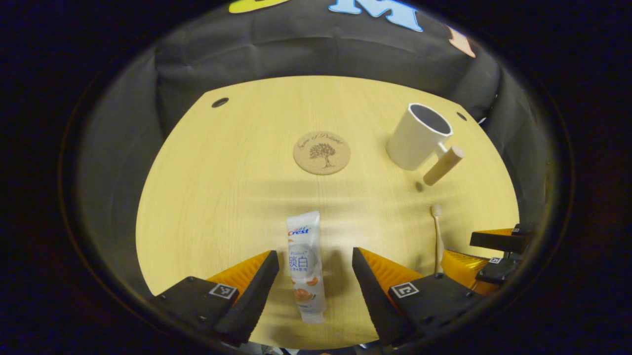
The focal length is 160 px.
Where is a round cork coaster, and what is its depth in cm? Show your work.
Pixel: (321, 148)
Edge pixels: (293, 153), (350, 153)
Span in the image = 350 - 293 = 57 px
Physical span: about 9.7 cm
Depth = focal length * physical span / span in the image = 160 * 9.7 / 57 = 27.2 cm
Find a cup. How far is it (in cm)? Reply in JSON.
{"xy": [422, 132], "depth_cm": 17.1}
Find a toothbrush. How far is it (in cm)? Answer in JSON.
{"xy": [435, 208], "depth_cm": 20.6}
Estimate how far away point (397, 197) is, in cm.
22.2
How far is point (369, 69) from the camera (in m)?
0.493
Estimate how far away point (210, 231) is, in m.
0.183
